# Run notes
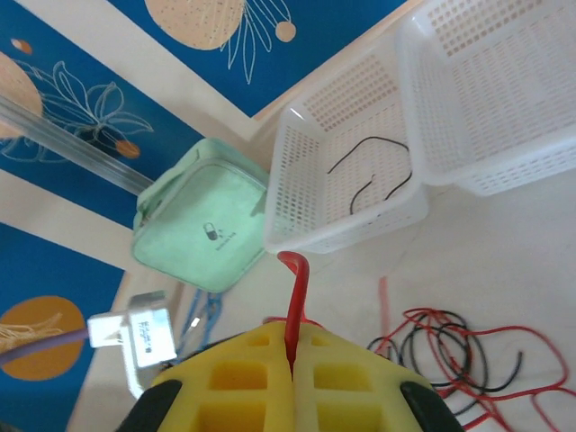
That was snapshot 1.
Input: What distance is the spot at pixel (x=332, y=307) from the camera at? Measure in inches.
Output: 20.8
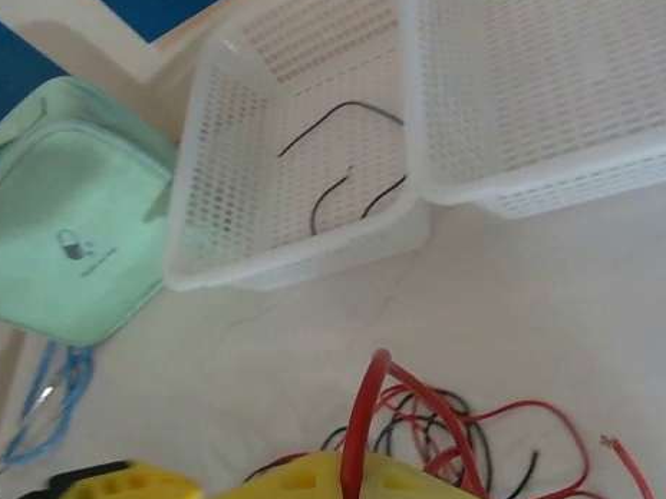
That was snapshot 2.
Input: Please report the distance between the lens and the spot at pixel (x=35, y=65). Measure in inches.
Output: 28.9
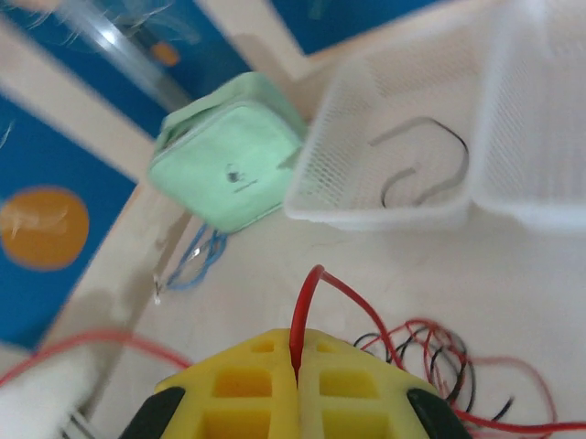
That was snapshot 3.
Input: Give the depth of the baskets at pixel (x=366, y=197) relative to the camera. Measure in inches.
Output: 22.4
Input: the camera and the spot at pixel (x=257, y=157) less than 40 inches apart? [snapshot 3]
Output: Yep
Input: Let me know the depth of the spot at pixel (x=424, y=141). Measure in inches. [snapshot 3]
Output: 22.0
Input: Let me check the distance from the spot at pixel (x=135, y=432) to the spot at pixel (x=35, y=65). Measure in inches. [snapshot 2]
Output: 19.0
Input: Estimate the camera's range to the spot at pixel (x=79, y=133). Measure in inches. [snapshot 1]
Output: 33.2
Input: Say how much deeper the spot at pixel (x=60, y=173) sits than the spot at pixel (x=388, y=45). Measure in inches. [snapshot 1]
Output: 9.8
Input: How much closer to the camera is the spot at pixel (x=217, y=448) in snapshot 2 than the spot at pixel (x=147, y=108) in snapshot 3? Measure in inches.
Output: 13.8
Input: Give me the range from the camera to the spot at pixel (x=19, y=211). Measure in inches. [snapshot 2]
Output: 21.2
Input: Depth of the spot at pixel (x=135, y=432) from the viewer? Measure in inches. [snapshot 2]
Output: 23.6
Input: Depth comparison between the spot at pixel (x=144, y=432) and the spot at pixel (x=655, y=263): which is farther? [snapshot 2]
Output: spot at pixel (x=144, y=432)
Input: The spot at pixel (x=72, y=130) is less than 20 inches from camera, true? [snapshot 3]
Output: Nope
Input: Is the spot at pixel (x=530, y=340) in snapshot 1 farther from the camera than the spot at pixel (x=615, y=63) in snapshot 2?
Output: Nope
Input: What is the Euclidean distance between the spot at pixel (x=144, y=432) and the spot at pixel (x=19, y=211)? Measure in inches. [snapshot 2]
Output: 10.0
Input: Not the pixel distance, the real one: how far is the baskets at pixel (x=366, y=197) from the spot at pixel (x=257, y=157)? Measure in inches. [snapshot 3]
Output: 7.4
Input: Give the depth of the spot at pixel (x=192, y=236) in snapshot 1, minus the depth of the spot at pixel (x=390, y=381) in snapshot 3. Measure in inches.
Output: 22.3
